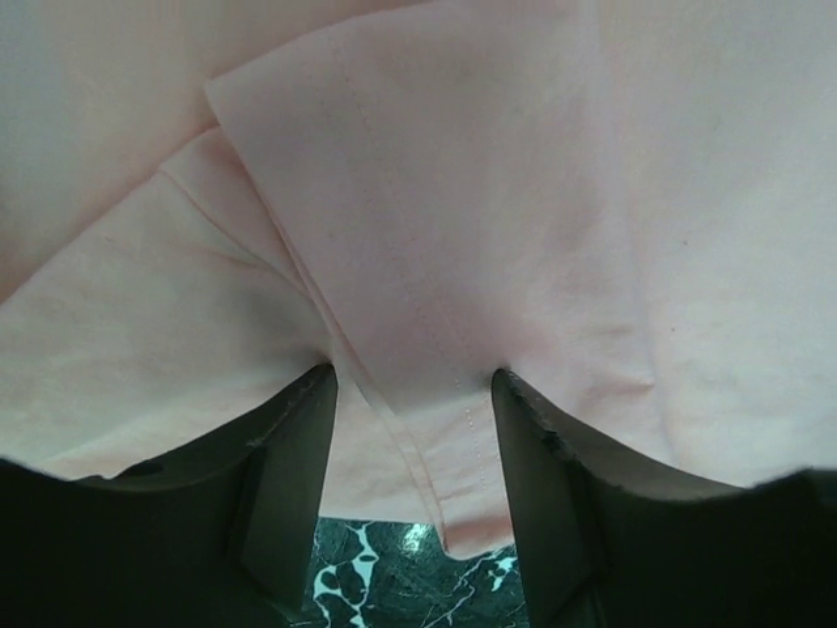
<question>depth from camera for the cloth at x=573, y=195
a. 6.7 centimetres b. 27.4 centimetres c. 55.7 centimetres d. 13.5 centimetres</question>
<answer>d</answer>
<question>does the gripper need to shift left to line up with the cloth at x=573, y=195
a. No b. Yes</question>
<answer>a</answer>
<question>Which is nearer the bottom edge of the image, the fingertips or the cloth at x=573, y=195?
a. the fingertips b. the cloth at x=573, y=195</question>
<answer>a</answer>
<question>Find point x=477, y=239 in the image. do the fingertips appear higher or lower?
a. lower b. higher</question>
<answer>a</answer>
